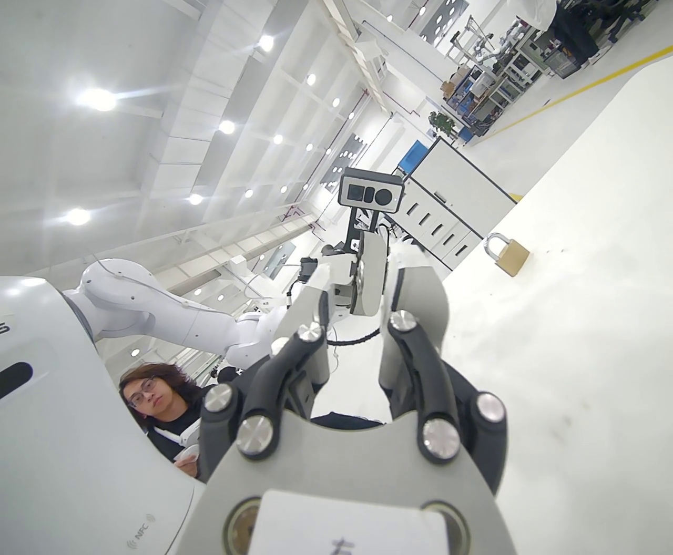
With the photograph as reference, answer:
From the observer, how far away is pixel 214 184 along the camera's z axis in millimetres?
4093

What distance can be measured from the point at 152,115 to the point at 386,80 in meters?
4.705

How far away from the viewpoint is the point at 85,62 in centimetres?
189.2

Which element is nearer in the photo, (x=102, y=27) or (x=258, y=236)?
(x=102, y=27)

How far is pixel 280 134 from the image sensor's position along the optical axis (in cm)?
458.0

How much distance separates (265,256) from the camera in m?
6.017

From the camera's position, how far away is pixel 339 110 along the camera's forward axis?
17.596 ft

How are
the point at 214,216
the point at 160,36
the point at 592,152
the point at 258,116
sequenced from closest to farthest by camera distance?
1. the point at 592,152
2. the point at 160,36
3. the point at 258,116
4. the point at 214,216

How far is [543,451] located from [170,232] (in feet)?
16.072

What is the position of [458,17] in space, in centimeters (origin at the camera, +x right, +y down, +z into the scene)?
(234.2, -488.6, 459.5)

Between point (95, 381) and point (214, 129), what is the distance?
3.997 metres

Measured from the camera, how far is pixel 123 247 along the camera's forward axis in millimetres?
3454

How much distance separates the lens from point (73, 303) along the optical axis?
0.361 m

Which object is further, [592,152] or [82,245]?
[82,245]

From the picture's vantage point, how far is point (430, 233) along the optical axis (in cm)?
233.3

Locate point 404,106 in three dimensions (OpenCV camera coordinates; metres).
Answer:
(1.443, -3.479, 5.415)

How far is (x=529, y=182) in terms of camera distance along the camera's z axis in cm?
213.1

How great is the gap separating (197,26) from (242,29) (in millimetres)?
513

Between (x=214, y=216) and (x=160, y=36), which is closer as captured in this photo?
(x=160, y=36)

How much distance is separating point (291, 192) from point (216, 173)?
2.230m

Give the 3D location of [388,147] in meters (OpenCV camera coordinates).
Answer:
(1.090, -2.553, 5.413)

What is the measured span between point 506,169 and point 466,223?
1.394 m

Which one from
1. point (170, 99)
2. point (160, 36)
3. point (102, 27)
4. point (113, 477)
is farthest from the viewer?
point (170, 99)
